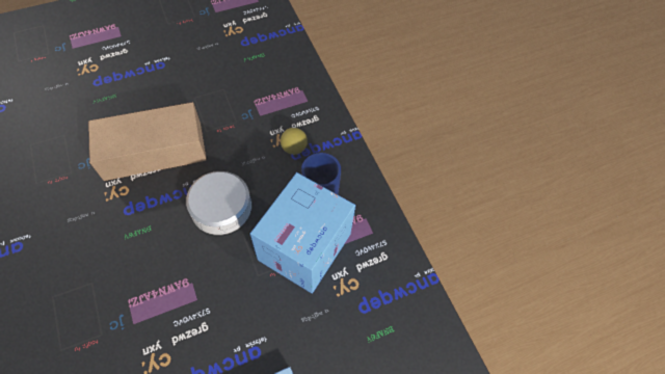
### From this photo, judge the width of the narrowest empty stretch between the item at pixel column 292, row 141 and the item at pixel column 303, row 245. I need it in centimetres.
7.7

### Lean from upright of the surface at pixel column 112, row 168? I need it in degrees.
0

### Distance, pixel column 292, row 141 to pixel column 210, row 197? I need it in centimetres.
14.2

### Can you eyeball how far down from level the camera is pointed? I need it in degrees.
61

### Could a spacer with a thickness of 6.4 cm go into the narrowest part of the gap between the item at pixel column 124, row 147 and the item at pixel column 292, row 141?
yes

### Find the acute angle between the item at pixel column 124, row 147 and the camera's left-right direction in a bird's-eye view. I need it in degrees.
15

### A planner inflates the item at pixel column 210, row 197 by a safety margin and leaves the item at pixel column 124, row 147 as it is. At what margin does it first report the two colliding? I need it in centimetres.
4.2

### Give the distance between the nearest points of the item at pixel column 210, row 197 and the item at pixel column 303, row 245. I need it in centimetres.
4.7

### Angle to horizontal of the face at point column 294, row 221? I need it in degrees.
0

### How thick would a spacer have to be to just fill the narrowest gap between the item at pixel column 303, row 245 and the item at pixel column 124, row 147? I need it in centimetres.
15.7

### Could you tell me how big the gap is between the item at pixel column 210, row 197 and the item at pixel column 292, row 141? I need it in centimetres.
8.1

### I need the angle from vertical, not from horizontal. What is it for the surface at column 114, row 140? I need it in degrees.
90

